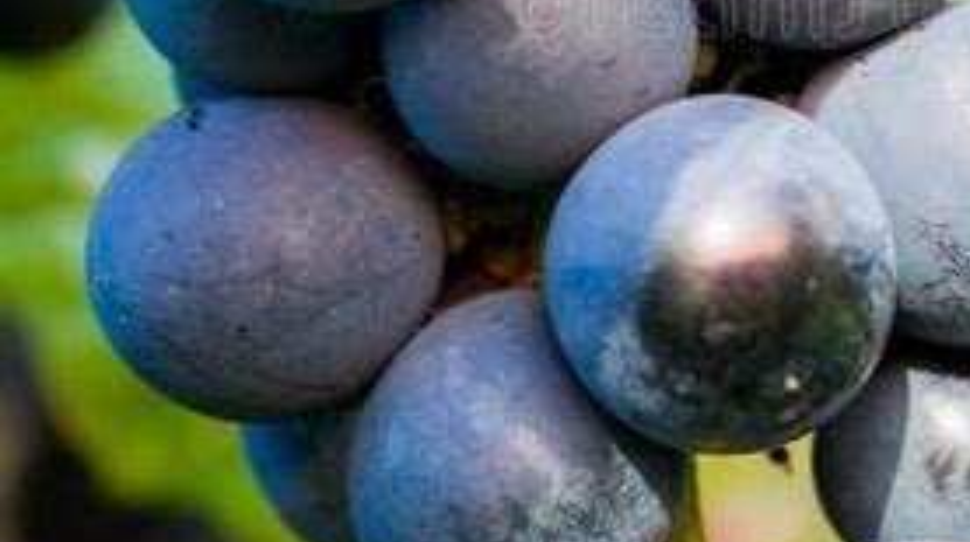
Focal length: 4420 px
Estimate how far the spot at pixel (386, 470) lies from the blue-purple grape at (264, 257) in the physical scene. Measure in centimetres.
1.1 cm
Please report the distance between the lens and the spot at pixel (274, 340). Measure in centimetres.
19.7 cm
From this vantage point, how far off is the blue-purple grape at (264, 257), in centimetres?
19.6 cm
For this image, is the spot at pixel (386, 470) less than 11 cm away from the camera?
no
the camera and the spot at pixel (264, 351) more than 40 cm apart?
no
